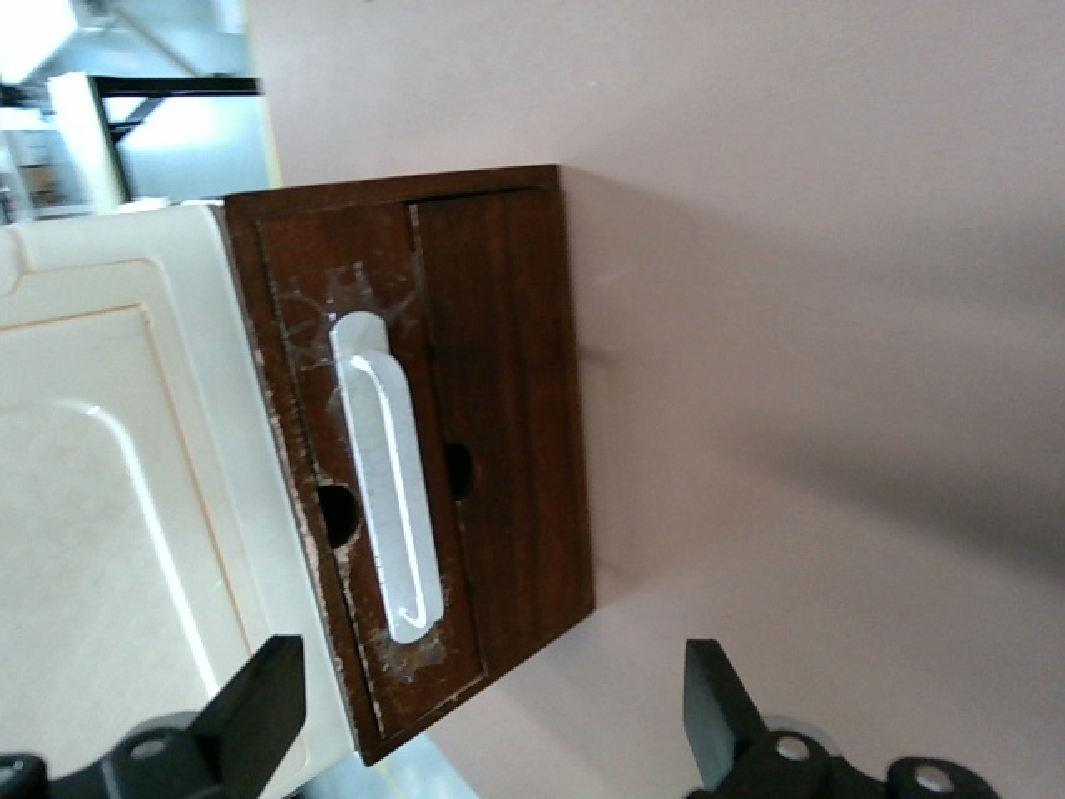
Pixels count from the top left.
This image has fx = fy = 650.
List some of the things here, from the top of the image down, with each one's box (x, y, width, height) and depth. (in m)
brown wooden cabinet: [225, 166, 367, 596], 0.380 m
white panel door: [0, 208, 353, 588], 0.310 m

